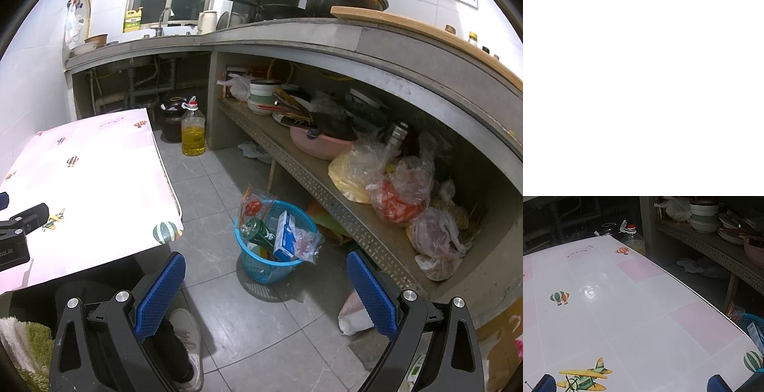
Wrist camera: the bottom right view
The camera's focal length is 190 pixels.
distance camera to the pink-and-white table at (599, 319) (cm): 28.6
how much farther the spot at pixel (573, 202) is than the spot at pixel (721, 293) (cm): 23.3
the spot at pixel (585, 385) range from camera (cm): 19.5
the spot at pixel (644, 309) observed depth (cm): 30.0
distance from camera to the spot at pixel (731, 294) (cm): 77.9
the spot at pixel (619, 197) depth estimate (cm): 145.5
the spot at pixel (566, 317) distance from viewpoint (cm): 29.4
